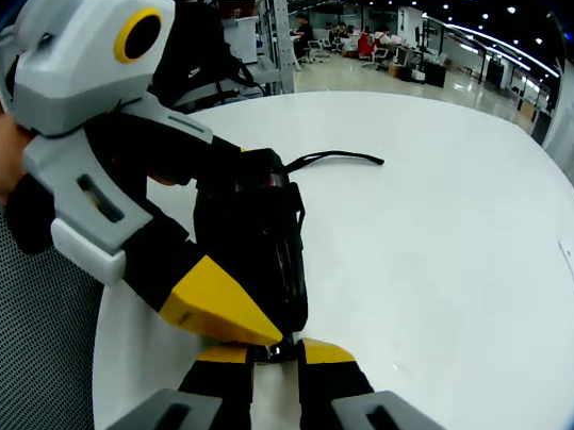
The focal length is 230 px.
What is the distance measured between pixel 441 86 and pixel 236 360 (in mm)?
4859

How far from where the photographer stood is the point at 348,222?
0.181 meters

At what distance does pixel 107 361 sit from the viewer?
102 millimetres

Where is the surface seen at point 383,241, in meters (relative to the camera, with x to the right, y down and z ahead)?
(0.077, 0.019, 0.167)

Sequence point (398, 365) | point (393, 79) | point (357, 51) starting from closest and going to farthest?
point (398, 365), point (393, 79), point (357, 51)

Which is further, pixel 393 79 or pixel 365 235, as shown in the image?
pixel 393 79

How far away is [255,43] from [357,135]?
97.6 centimetres

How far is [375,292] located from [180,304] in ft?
0.407

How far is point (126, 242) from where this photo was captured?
59 mm

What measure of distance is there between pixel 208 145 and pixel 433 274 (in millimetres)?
186

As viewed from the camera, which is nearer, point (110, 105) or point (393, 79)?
point (110, 105)

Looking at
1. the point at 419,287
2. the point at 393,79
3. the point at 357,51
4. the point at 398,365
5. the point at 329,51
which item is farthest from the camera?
the point at 329,51

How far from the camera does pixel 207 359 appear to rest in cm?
7.5

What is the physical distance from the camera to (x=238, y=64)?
77.8cm

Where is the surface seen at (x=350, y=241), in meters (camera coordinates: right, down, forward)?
(0.050, 0.020, 0.169)

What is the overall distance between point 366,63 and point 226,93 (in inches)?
169.50

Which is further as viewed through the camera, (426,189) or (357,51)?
(357,51)

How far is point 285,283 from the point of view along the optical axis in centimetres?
9.2

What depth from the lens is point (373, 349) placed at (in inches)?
4.44

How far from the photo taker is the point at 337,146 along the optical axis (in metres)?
0.263

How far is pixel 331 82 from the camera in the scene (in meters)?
2.763

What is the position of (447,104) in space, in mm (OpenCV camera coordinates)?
(421, -299, 426)

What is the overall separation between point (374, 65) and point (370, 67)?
132mm
